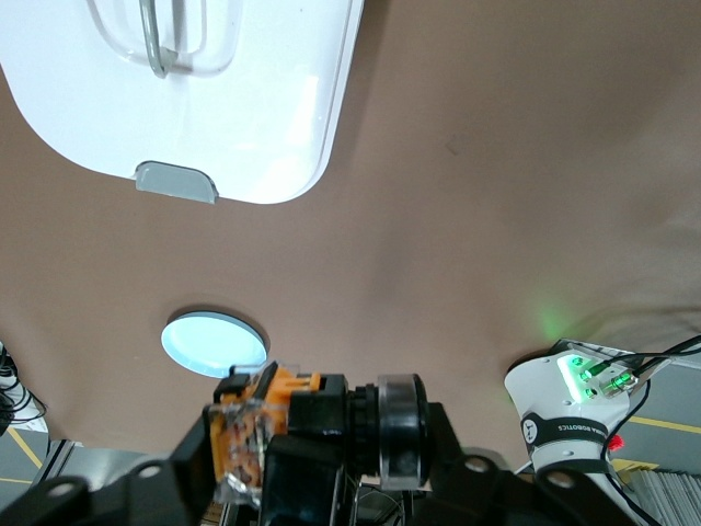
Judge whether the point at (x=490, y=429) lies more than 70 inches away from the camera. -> no
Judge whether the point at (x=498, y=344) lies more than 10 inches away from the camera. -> yes
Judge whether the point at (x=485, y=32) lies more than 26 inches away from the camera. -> no
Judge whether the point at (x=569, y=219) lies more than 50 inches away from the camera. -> no
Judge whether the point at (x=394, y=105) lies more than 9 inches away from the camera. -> yes
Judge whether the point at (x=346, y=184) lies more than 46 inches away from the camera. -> no
